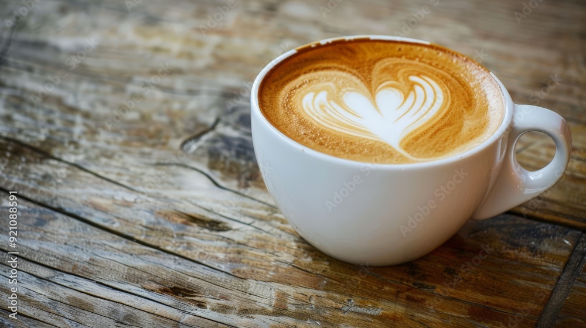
- What's the biggest dimension of the cup rim? Give it in m. Roughly is fine.
- 0.10 meters
- Give me the width of the coffee cup located at (387, 154), please. Give it in m. Roughly is fine.
- 0.09 meters
- Do you know how wide the white ceramic cup located at (401, 190) is? Give it in m. Roughly is fine.
- 0.11 meters
- Tell me how long the heart-shaped latte art located at (377, 109) is, end to end. Give it in m. Roughly is fine.
- 0.06 meters
- Straight-line distance, the cup rim located at (393, 166) to the white ceramic cup located at (401, 190)? Give it in m. Roughly is fine.
- 0.01 meters
